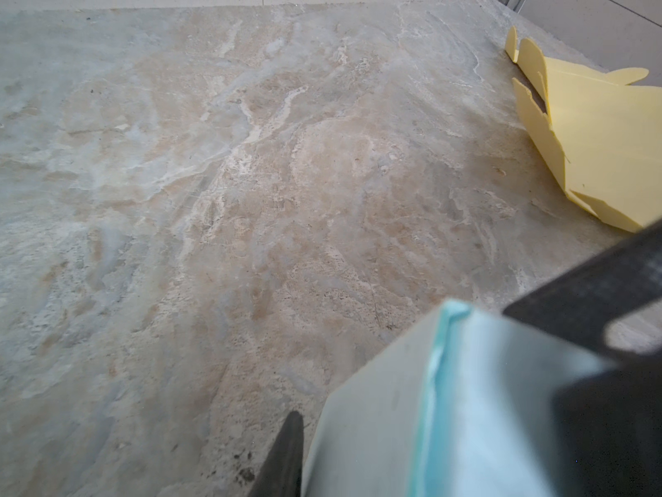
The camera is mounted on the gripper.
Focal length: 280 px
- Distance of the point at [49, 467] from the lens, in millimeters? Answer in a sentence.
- The point at [49, 467] sits 93 mm from the camera.
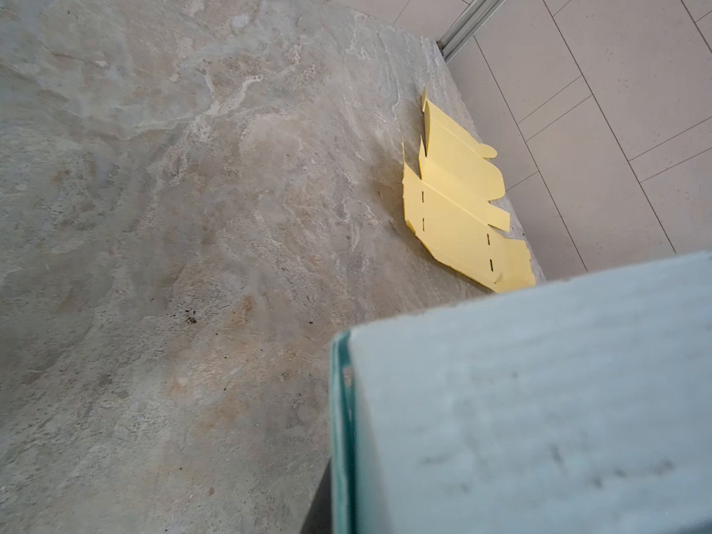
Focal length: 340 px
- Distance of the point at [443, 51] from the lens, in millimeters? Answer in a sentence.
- The point at [443, 51] sits 744 mm from the camera.
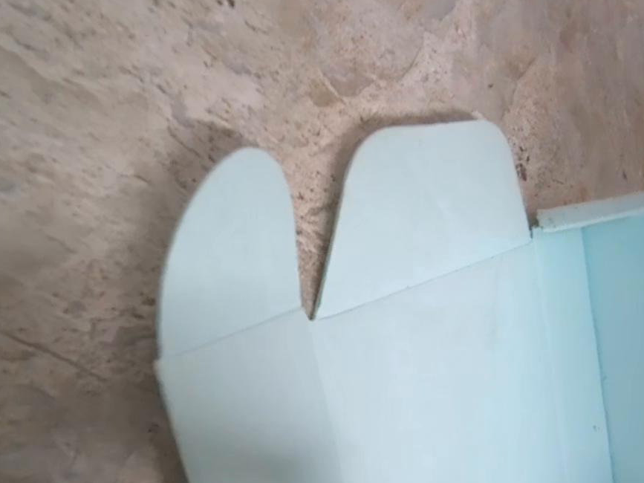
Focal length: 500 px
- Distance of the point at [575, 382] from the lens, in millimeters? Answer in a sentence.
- The point at [575, 382] sits 184 mm from the camera.
